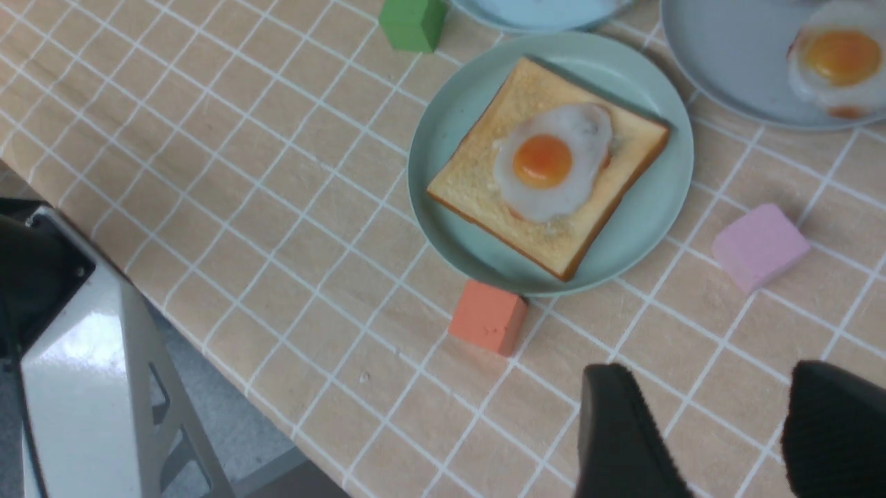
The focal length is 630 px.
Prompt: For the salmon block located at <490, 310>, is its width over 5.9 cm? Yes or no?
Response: no

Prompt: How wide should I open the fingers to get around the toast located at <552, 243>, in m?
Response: 0.113 m

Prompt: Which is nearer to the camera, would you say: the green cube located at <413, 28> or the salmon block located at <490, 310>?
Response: the salmon block

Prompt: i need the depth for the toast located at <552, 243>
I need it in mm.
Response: 396 mm

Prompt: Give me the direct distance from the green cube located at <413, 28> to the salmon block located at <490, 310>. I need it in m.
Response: 0.219 m

